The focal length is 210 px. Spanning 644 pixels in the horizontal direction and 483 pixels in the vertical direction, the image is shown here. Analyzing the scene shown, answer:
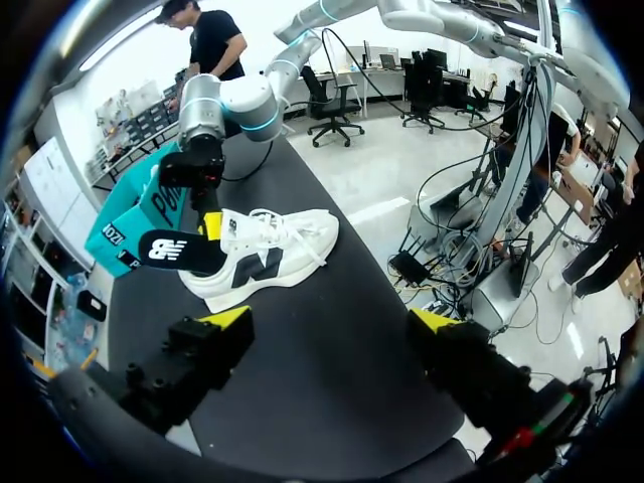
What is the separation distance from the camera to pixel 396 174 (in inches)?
69.56

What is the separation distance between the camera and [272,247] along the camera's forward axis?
1.022ft

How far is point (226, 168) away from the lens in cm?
64.7

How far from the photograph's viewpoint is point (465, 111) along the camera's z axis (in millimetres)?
2904

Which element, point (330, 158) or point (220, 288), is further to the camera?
point (330, 158)

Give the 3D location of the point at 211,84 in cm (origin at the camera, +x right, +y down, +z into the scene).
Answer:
(-23.5, -31.5, 30.4)

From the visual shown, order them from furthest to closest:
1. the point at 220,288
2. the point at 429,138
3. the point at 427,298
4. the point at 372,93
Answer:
the point at 372,93 → the point at 429,138 → the point at 427,298 → the point at 220,288

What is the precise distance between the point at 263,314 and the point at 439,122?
320.4 centimetres

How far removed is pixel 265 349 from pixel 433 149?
2.479 metres

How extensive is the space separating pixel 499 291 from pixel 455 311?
0.804ft

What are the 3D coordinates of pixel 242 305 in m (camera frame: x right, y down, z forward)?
(-0.145, 0.118, 0.334)

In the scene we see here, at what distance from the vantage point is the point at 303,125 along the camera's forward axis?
2713 mm

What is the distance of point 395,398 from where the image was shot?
0.217 metres

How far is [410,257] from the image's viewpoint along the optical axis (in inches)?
41.60

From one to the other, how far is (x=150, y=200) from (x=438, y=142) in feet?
8.978

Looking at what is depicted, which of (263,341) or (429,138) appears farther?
(429,138)

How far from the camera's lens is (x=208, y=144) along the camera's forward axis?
29.7 centimetres

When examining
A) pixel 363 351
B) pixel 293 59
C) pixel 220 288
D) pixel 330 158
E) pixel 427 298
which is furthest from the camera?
pixel 330 158

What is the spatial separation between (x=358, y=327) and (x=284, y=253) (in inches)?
6.34

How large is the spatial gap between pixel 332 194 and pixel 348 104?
1108 mm

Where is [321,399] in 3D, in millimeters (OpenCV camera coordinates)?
(-6, 225, 230)

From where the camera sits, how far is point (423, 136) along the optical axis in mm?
2255

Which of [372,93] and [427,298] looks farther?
[372,93]
